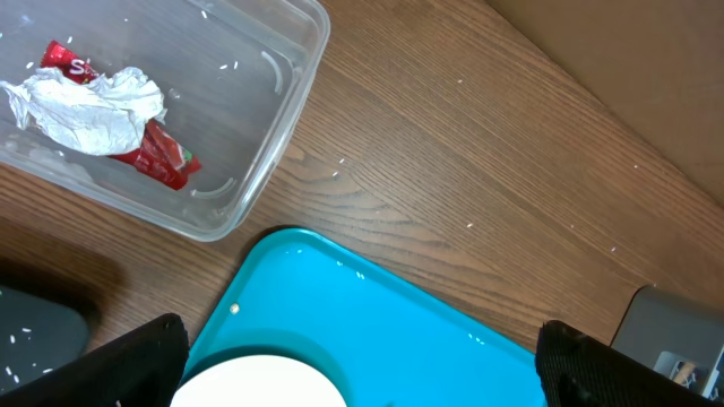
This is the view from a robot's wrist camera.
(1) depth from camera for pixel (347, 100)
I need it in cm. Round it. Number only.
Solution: 37
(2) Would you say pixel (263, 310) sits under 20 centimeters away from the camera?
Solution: No.
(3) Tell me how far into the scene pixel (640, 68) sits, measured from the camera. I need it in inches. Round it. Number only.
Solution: 15
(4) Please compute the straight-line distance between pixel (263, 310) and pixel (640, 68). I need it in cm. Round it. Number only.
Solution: 46
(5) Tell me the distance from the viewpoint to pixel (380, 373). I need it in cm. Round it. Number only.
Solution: 39
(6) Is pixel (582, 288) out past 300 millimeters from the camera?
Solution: Yes.
